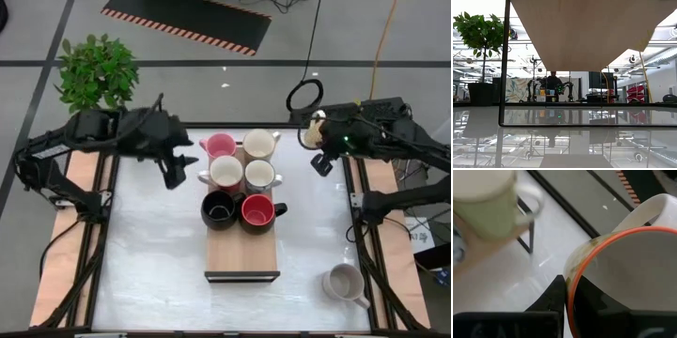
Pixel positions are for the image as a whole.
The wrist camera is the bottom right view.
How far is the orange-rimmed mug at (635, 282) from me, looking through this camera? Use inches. 5.2 in
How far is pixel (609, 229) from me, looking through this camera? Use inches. 63.4 in
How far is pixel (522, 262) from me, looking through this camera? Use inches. 15.3 in
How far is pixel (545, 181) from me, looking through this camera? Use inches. 19.0 in
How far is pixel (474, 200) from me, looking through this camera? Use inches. 5.4 in
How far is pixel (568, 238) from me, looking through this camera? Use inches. 17.3 in
